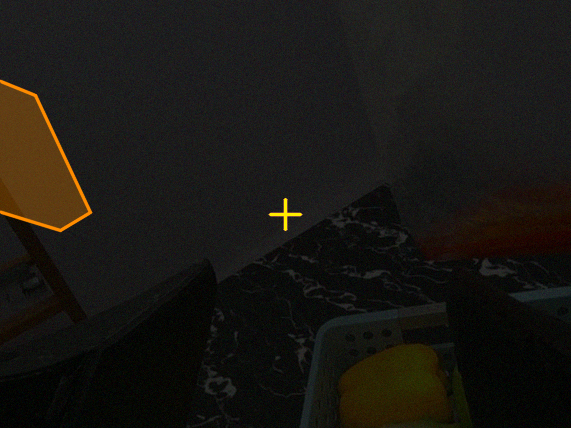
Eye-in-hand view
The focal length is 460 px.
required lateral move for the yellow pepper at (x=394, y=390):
right
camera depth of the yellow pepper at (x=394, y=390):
31.3 cm
